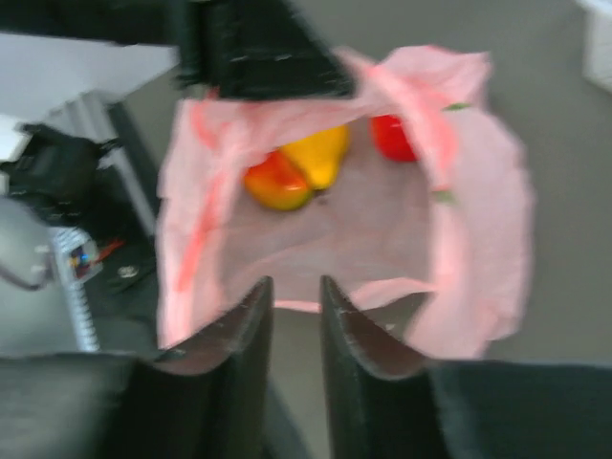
### Please estimate how far the fruit located at column 301, row 163 lies from the point at column 246, row 249. Measure in meters.
0.111

### I'd like the distance from the camera to the fruit located at column 301, row 163. Measure in meters.
0.408

### camera to the point at column 366, row 182 distance pls
Measure in meters.
0.425

### how far between the point at column 305, row 186 and the point at column 495, row 344
Measure in meters.
0.234

### Estimate depth: the point at column 42, row 414. Measure in meters.
0.031

### What's the distance to the point at column 495, row 344 from the camera position? Measure in meters.
0.321

### The point at column 296, row 120 and the point at column 305, row 186: which one is nearer to the camera?
point at column 296, row 120

### I'd like the distance from the camera to the point at column 154, row 68. Measure in meters.
0.680

